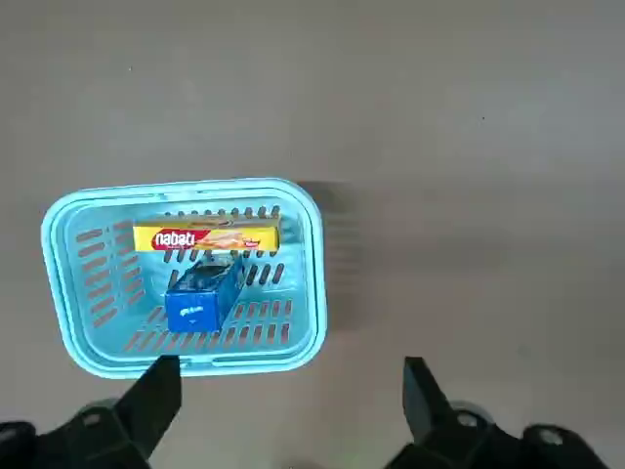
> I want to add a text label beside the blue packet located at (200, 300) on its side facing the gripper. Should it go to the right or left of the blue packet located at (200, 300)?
Right
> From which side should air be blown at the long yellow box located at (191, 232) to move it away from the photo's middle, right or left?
Right
